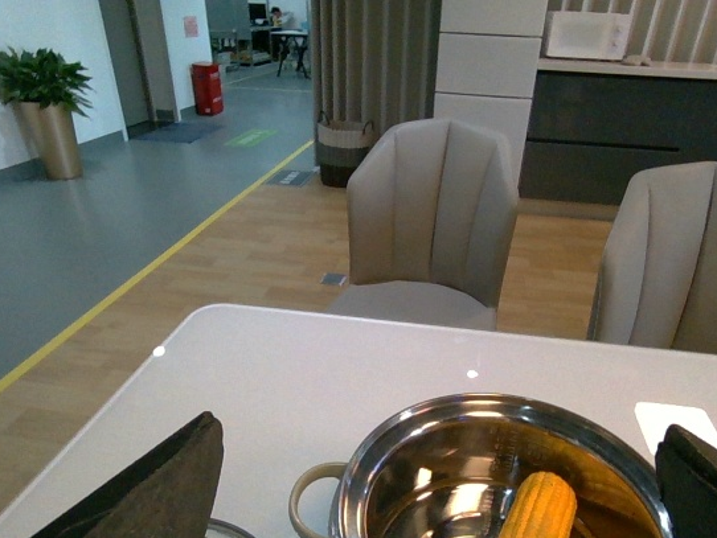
The sideways and vertical offset from the gripper's axis to the pot at (363, 463) is 3cm to the left and 21cm down.
Along where the gripper points, the separation between its tips and the pot at (363, 463) is 21cm.
